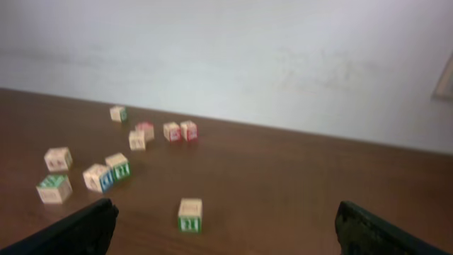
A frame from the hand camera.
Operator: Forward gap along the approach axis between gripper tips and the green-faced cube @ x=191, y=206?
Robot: 171 mm.
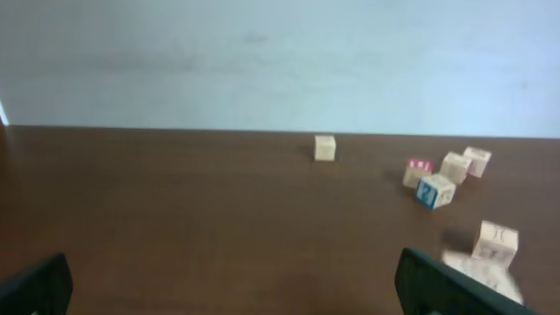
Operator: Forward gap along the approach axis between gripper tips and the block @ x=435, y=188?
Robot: 279 mm.
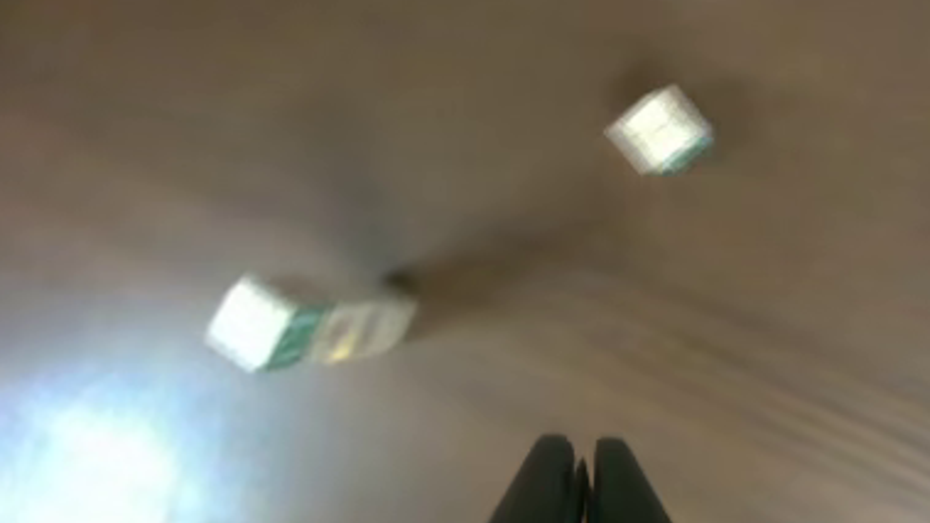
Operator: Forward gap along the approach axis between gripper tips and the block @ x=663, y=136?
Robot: 296 mm.
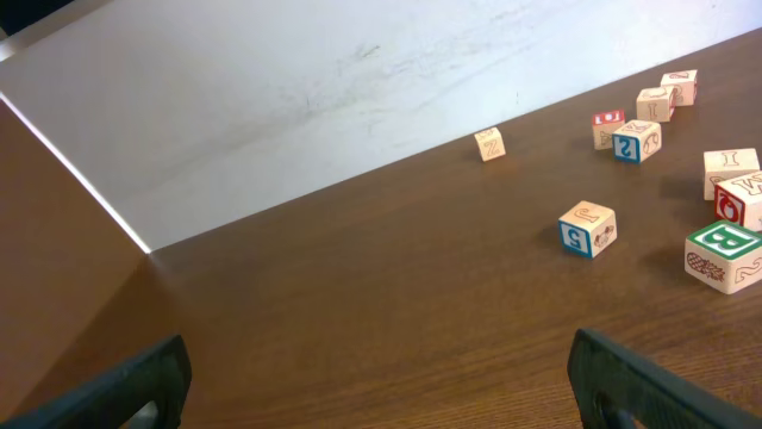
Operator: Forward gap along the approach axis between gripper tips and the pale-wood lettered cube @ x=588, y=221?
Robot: 201 mm.
